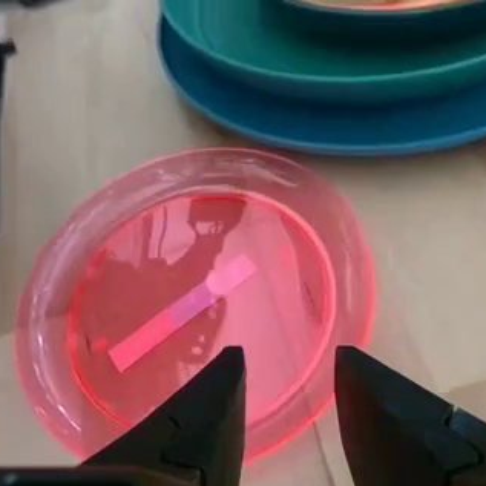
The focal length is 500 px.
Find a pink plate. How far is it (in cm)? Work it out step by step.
Location: (207, 259)
Edges: (21, 302), (373, 305)
Apparent size = √((373 − 21)² + (305 − 302)²) = 352 px
Real size ≈ 16.5 cm
Depth = focal length × real size / apparent size = 500 × 16.5 / 352 = 23.4 cm
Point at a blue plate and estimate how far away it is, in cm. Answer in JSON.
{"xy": [422, 124], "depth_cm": 22.5}
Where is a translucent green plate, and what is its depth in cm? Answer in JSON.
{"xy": [241, 32], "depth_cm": 28.3}
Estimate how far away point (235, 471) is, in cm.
8.8
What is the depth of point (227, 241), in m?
0.235
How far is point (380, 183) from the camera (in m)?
0.235
